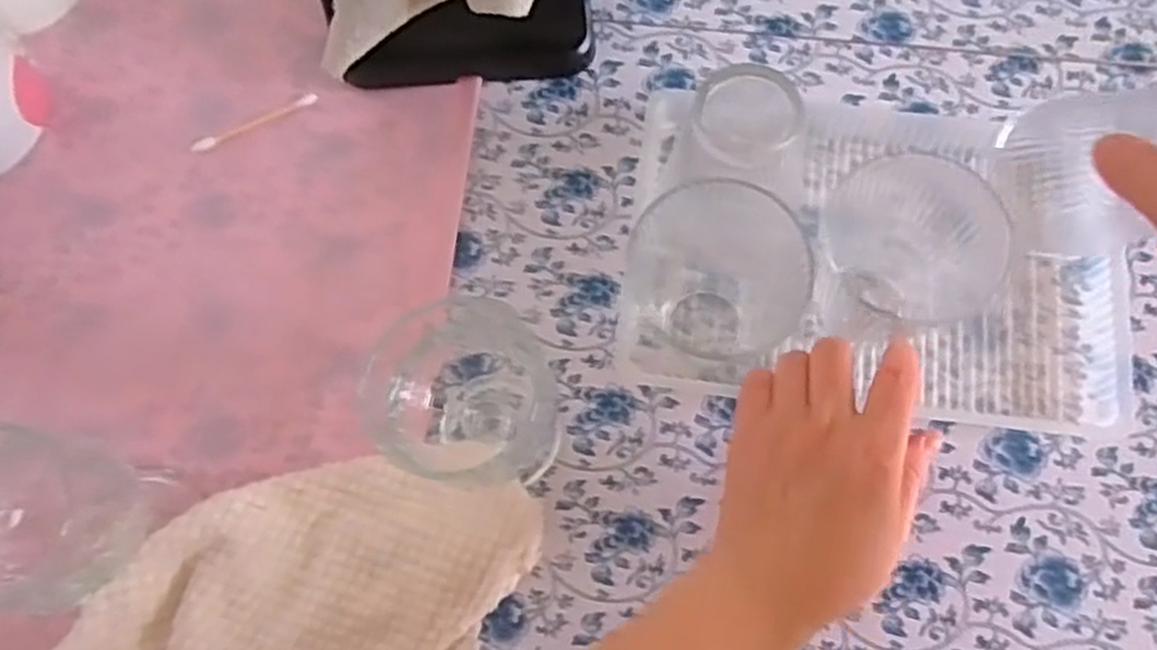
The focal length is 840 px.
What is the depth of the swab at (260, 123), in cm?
45.4
